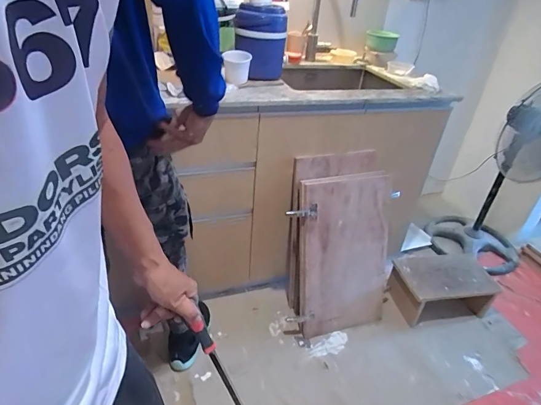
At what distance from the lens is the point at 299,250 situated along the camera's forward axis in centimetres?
136.5

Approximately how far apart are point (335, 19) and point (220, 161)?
80.2cm

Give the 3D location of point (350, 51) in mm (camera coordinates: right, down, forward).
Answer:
(345, -651, 1549)

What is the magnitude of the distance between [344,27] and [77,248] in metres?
1.531

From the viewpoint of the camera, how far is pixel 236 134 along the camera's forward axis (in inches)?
45.90

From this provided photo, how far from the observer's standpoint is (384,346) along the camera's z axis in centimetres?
138.2

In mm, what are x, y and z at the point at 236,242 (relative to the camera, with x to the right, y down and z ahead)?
(-136, 158, 1436)

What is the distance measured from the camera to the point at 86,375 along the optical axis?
0.372 meters

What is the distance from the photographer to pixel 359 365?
1.328m

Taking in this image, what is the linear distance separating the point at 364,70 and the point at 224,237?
0.924m

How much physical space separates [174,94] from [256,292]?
891mm

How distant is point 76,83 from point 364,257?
125.5cm

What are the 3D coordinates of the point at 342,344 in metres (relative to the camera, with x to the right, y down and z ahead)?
(0.279, 0.549, 1.390)

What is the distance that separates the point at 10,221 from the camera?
0.218 meters

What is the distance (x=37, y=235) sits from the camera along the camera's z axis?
23.6cm

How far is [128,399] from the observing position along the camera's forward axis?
48.9cm

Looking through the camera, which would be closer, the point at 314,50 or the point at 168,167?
the point at 168,167

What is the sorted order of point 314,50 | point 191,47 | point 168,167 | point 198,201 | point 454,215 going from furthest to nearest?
1. point 454,215
2. point 314,50
3. point 198,201
4. point 168,167
5. point 191,47

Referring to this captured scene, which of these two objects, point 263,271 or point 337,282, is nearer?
point 337,282

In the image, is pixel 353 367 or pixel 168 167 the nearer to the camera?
pixel 168 167

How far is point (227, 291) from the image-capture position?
1617 mm

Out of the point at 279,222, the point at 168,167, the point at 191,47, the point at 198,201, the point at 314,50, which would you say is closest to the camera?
the point at 191,47

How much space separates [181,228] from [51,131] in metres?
0.750
